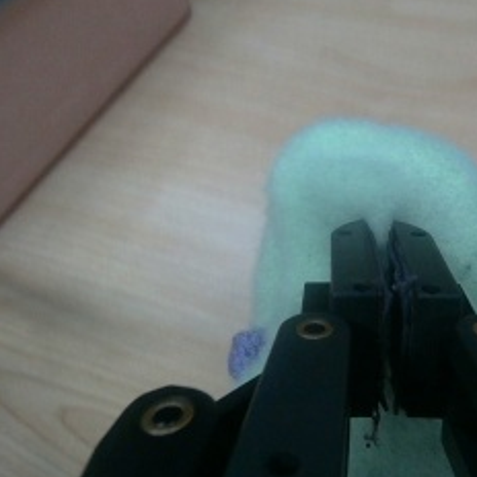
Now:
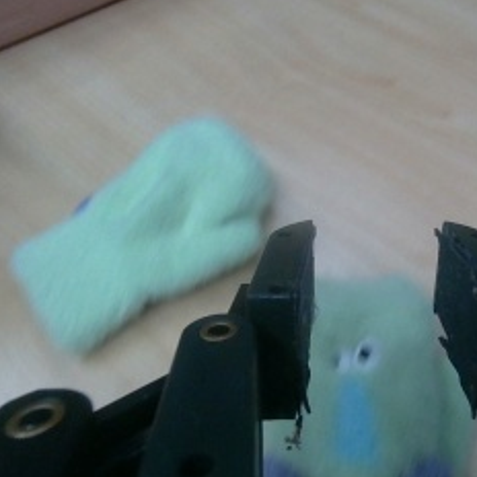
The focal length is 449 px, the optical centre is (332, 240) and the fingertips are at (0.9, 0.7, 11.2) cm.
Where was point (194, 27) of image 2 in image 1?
[232, 91]
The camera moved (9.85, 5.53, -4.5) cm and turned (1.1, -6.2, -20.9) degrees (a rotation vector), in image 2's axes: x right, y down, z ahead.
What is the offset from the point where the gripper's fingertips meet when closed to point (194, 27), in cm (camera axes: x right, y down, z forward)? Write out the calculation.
Match in image 1: (232, 91)
Lens distortion: small
With the camera's turn undone = (232, 91) rotated by (-1.1, 6.2, 20.9) degrees = (338, 85)
Shift in x = 338 - 194 = 144 px
Pixels from centre = 338 - 332 = 6 px
Depth = (focal length × move right - pixels from centre × move ahead) / shift = (449 × 9.85 - 6 × (-4.5)) / 144 = (4422.65 - (-27)) / 144 = 4449.65 / 144 = 30.9 cm
Right of the camera ≈ -9.6 cm
Down from the camera ≈ -14.8 cm
From the fingertips = (right, down, depth) - fingertips = (-9.6, -14.8, 30.9) - (0.9, 0.7, 11.2) = (-10.5, -15.5, 19.7) cm
Between the fingers? no
